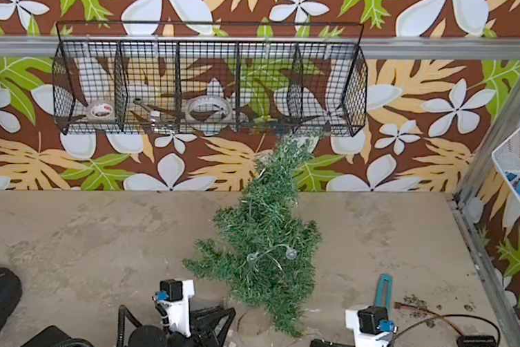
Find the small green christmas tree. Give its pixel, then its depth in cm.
(263, 256), 78.4 cm
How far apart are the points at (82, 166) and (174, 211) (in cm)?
24.4
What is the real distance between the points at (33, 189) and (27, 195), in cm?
2.1
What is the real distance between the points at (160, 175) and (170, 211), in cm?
9.6
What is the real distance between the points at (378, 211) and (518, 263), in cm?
30.8
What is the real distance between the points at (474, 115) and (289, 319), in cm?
66.8
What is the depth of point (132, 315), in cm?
81.8
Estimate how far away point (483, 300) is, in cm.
105.7
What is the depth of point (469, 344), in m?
0.966
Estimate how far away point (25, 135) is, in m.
1.135
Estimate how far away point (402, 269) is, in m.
1.108
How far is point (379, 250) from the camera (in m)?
1.135
